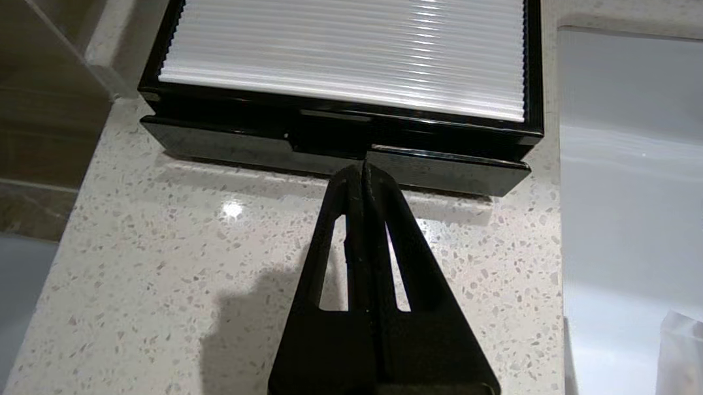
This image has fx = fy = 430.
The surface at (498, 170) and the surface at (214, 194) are 17.3 centimeters apart.
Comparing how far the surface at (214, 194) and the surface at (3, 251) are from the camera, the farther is the surface at (3, 251).
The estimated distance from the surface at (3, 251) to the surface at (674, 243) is 72.8 centimeters.
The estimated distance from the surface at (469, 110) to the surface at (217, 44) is 14.2 centimeters.
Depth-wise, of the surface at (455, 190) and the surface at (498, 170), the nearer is the surface at (498, 170).
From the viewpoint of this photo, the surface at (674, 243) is 41.3 centimeters away.
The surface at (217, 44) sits 23.6 centimeters from the camera.
